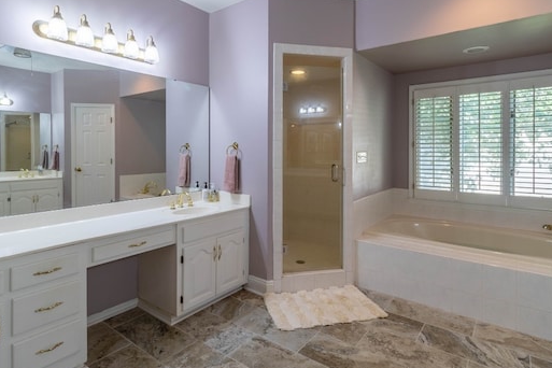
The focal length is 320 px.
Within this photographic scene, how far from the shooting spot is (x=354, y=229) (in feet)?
10.4

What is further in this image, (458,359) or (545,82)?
(545,82)

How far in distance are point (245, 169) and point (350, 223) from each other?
44.0 inches

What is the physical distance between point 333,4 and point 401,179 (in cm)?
224

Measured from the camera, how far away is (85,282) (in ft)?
5.89

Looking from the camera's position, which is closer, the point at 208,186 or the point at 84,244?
the point at 84,244

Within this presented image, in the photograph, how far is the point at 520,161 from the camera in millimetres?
3365

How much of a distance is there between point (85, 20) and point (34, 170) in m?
1.06

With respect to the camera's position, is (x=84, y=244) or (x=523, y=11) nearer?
(x=84, y=244)

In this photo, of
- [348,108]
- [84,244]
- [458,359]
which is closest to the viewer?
[84,244]

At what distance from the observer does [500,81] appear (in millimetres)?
3390

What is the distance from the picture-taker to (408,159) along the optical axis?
4.03 m

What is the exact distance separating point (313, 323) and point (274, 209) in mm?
955

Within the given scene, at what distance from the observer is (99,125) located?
7.63ft

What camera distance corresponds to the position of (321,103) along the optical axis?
3.56 metres

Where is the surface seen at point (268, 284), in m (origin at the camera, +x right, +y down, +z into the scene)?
(-0.08, 0.89, 2.90)

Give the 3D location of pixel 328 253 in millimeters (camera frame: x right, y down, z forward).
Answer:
(524, 696, 3319)

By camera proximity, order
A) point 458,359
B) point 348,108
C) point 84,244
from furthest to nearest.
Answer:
1. point 348,108
2. point 458,359
3. point 84,244

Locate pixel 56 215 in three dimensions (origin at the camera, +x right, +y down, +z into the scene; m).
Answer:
(-1.49, 0.21, 2.08)

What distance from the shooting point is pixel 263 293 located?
9.52 ft

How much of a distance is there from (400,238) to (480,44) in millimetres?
1883

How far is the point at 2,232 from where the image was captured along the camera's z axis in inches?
72.0

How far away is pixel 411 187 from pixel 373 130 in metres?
0.98
